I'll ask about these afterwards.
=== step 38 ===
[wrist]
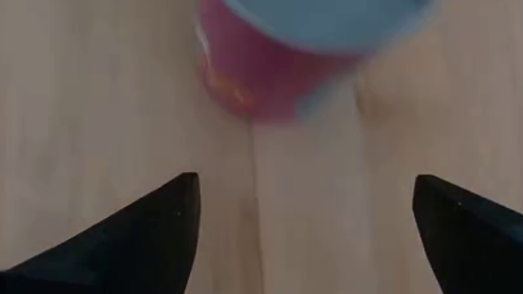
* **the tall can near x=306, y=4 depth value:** 107 millimetres.
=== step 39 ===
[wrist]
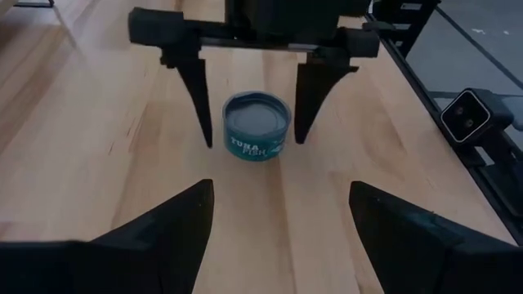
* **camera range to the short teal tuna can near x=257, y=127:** 243 millimetres.
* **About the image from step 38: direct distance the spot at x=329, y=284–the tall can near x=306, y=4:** 123 millimetres.
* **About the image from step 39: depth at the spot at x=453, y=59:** 2161 millimetres.
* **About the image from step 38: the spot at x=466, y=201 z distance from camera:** 86 millimetres.
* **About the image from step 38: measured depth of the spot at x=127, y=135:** 172 millimetres.
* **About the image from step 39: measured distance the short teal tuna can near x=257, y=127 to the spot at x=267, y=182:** 53 millimetres.
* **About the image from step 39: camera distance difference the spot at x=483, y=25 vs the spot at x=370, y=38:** 2423 millimetres.
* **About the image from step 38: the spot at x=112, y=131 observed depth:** 171 millimetres.
